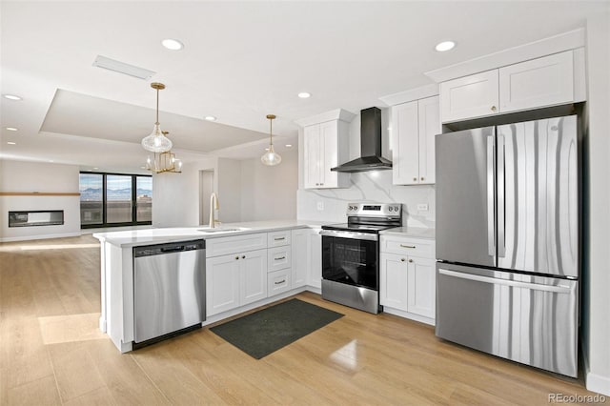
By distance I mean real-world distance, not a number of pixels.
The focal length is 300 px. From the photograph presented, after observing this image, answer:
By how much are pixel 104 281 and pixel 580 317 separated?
156 inches

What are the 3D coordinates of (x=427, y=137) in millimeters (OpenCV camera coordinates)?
(1295, -690, 3164)

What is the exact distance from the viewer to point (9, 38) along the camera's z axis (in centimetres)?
204

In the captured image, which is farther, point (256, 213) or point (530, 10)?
point (256, 213)

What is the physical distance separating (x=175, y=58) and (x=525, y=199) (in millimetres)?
2845

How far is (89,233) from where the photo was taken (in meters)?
10.3

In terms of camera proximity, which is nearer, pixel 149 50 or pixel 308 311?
pixel 149 50

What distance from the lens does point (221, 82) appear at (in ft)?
9.45

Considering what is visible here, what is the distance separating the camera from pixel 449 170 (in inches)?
98.0

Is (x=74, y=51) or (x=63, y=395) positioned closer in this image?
(x=63, y=395)

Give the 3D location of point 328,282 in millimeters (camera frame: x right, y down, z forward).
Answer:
(281, 957, 3598)

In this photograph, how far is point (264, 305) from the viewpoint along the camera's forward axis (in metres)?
3.46

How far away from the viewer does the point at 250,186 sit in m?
8.46

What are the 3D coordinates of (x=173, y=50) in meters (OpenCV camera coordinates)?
(-0.99, -1.14, 2.25)

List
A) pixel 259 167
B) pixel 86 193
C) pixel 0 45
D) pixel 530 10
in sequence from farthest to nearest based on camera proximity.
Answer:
pixel 86 193, pixel 259 167, pixel 0 45, pixel 530 10

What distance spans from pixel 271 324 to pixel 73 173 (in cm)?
1008

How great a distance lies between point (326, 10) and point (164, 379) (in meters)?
2.62

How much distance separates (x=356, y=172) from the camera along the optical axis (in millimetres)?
4016

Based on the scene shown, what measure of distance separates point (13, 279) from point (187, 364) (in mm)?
4260

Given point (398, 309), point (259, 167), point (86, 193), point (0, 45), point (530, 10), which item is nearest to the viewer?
point (530, 10)

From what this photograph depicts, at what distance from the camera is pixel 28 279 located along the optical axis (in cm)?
457

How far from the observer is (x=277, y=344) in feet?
8.34

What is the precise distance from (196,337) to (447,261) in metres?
2.29
